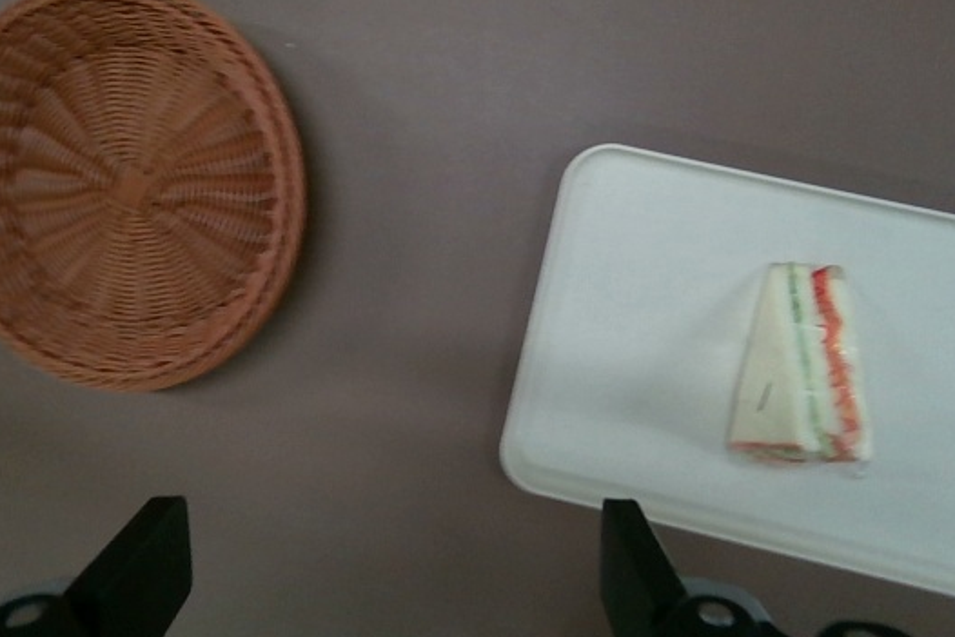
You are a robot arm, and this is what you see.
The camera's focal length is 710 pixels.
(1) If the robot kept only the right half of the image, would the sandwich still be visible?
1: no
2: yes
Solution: 2: yes
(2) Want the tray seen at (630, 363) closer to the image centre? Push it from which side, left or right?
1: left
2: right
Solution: 2: right
